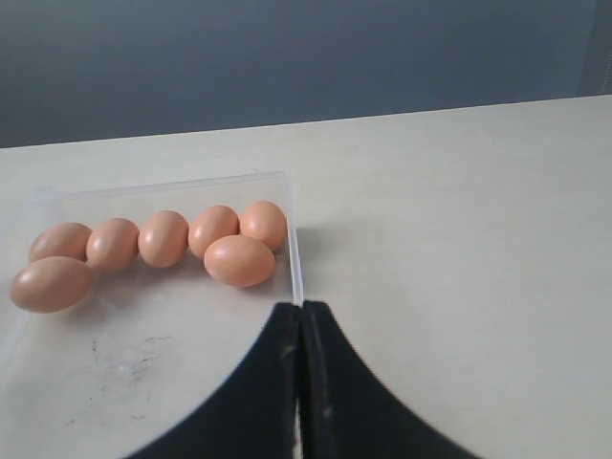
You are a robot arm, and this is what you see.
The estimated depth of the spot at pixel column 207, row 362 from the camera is 13.0 inches.
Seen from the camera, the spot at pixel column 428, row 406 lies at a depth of 11.2 inches.
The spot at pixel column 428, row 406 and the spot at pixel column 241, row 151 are 16.8 inches apart.
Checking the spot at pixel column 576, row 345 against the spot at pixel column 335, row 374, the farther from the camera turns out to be the spot at pixel column 576, row 345.
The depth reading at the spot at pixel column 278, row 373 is 3.3 inches.
